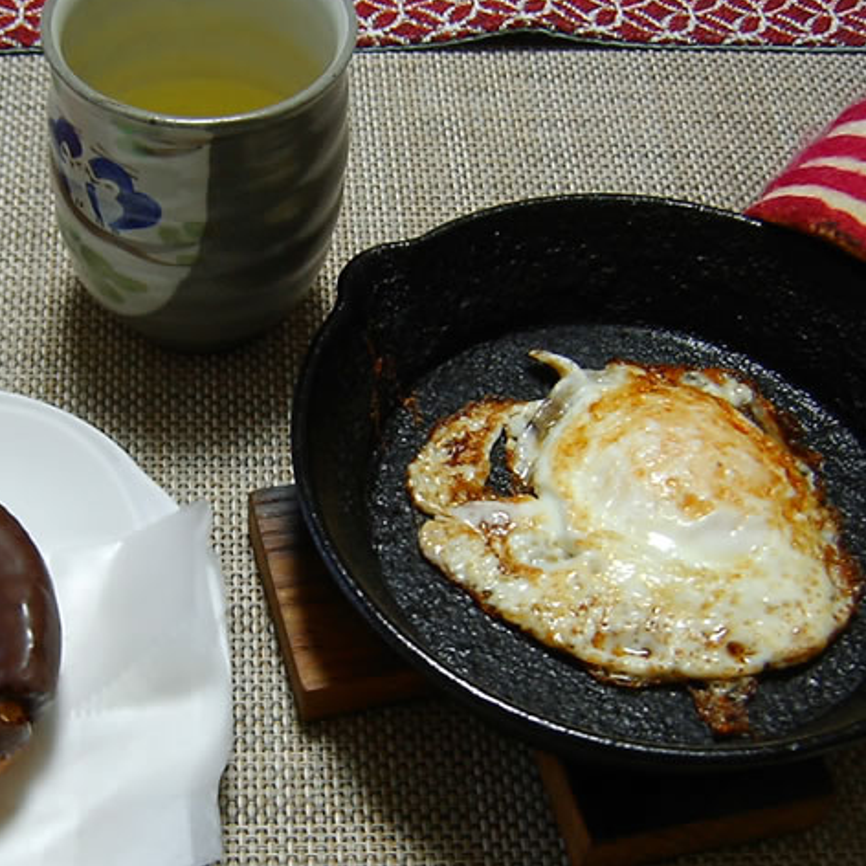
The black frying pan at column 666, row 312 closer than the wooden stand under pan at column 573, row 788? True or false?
false
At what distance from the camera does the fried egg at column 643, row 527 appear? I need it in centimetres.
It's about 35.0cm away.
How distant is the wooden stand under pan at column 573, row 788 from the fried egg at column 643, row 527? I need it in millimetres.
It comes to 58mm.
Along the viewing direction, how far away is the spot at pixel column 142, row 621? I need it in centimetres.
About 33.7cm.
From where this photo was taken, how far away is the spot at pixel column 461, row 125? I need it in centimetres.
Close to 46.0cm.
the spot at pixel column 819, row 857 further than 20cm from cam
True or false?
true
